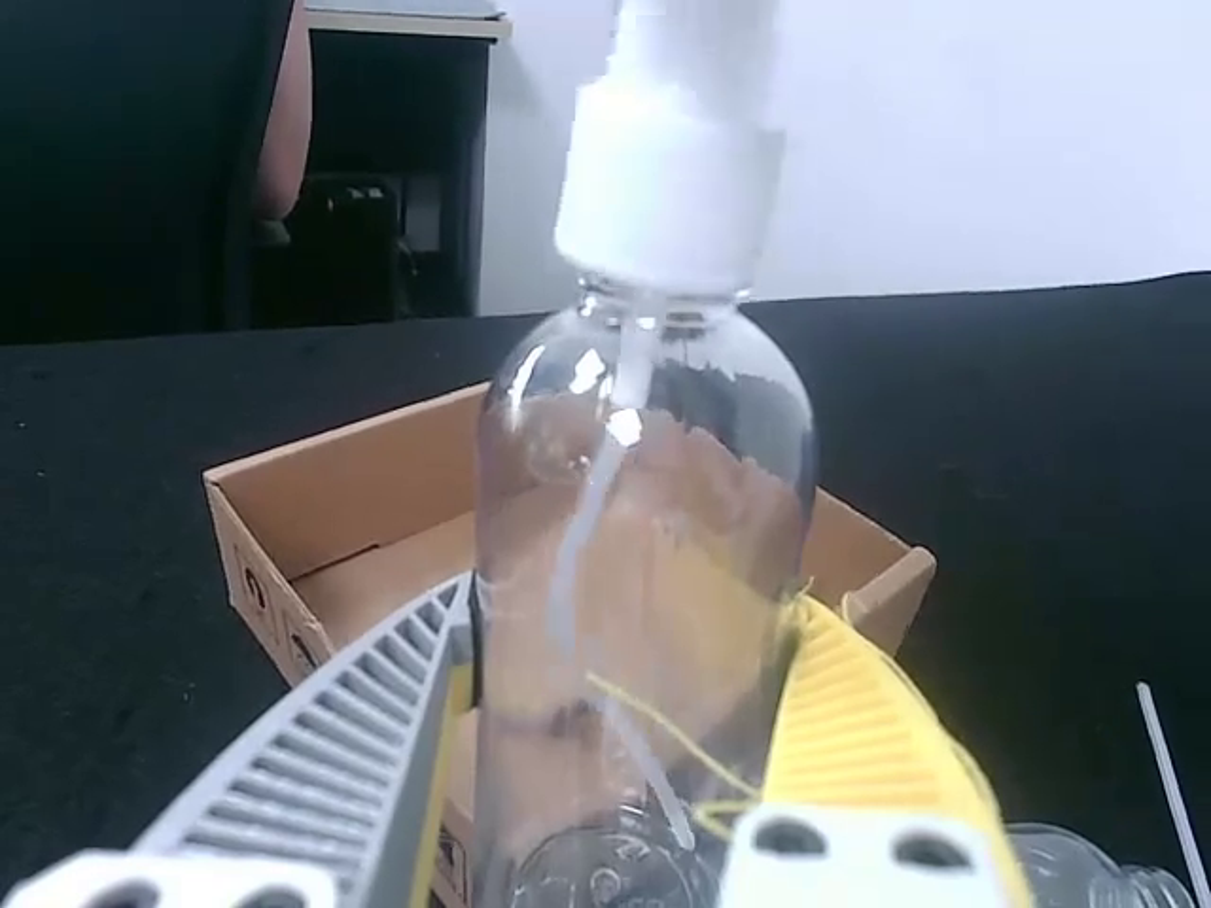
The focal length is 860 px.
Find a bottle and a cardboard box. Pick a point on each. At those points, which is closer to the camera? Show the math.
Bottle: at (649, 430), depth: about 9.2 cm
Cardboard box: at (337, 524), depth: about 29.1 cm
Comparison: 9.2 < 29.1
Closer to the camera: bottle
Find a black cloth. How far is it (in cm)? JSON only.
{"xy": [1024, 434], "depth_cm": 44.7}
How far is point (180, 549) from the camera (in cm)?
30.0
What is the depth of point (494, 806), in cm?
11.7
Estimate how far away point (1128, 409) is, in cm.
48.3
